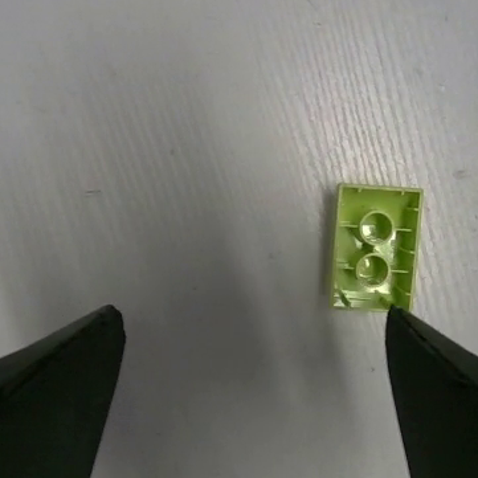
L/R offset to the lime green lego at [376, 229] from the tips? Answer in a sentence.
My estimate is 4.4 centimetres to the right.
Camera distance of the lime green lego at [376, 229]? Tell me briefly.
About 19.6 centimetres from the camera.
